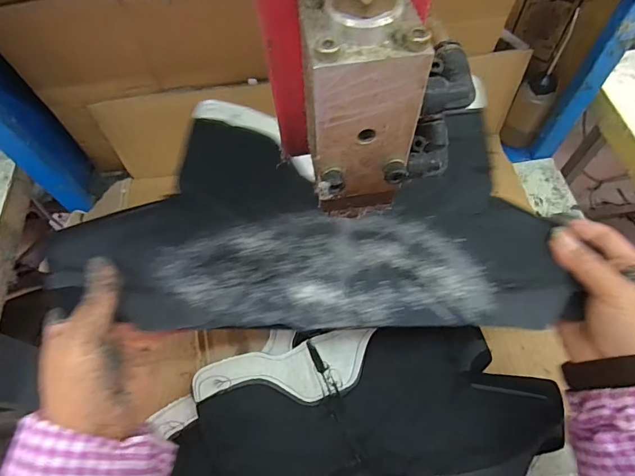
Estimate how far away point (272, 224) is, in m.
0.290
